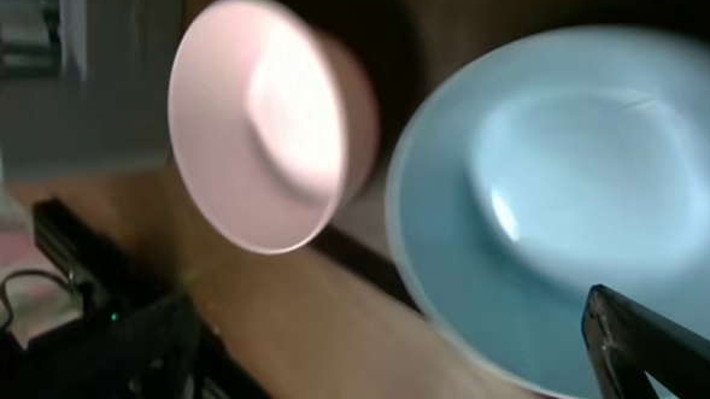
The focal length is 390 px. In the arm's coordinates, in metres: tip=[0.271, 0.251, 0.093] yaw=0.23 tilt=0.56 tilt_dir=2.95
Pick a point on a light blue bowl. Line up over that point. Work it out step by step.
Light blue bowl: at (580, 174)
Spot straight below the gripper: (491, 218)
Offset right in the picture ≈ 0.034 m
Offset up in the picture ≈ 0.024 m
Picture right, in the arm's axes = (cos(yaw), sin(yaw)) = (cos(0.23), sin(0.23)) = (0.974, 0.228)
Picture up, in the arm's axes = (-sin(yaw), cos(yaw)) = (-0.228, 0.974)
Move = offset right * picture right + offset up * picture up = 0.034 * (0.974, 0.228) + 0.024 * (-0.228, 0.974) = (0.028, 0.031) m
New position = tip + move = (0.271, 0.251) + (0.028, 0.031) = (0.299, 0.282) m
Distance to move = sqrt(0.028^2 + 0.031^2) = 0.042 m
Lined up to begin with (within 0.02 m)? 0.042 >= 0.02, so no
